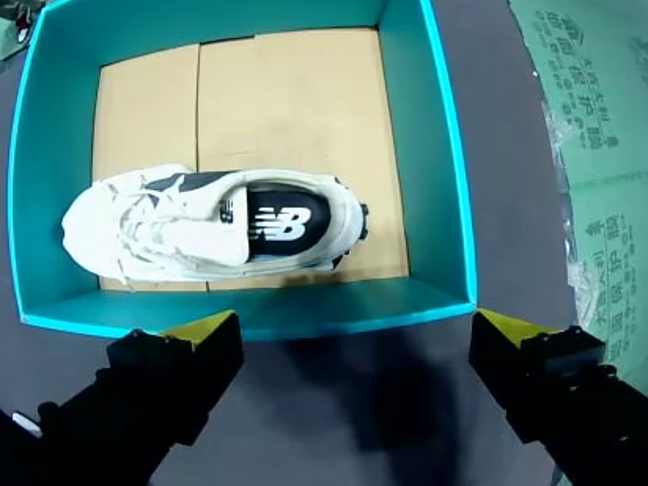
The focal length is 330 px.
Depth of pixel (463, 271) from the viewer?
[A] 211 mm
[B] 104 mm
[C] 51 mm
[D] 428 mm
A
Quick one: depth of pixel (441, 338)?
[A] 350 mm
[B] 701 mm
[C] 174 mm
A
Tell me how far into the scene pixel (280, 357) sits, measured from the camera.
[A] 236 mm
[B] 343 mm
B
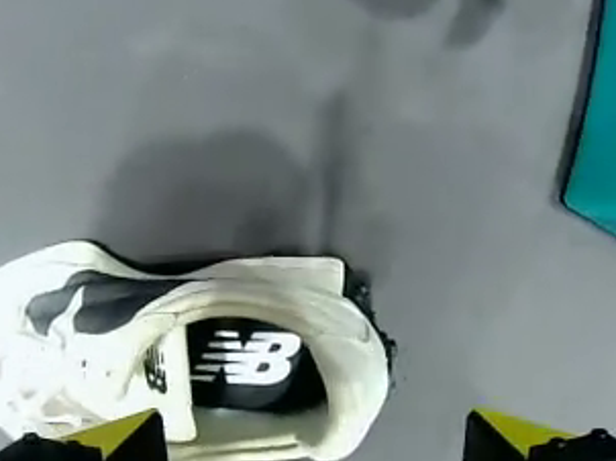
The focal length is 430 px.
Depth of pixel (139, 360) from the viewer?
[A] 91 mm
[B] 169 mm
B
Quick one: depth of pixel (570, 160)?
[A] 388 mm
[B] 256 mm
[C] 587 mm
B
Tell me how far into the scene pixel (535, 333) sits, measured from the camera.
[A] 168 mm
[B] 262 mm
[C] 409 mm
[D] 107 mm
B
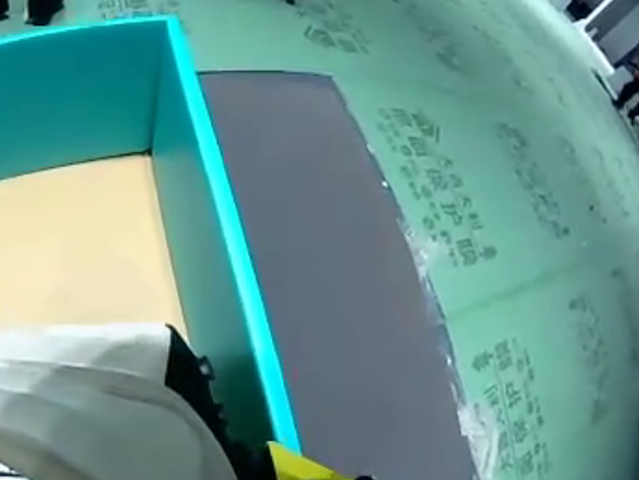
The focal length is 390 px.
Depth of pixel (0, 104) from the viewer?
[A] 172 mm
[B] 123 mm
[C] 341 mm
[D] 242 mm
A
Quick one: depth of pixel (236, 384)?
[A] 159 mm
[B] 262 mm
A
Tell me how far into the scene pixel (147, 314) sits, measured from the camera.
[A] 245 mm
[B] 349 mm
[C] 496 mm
A
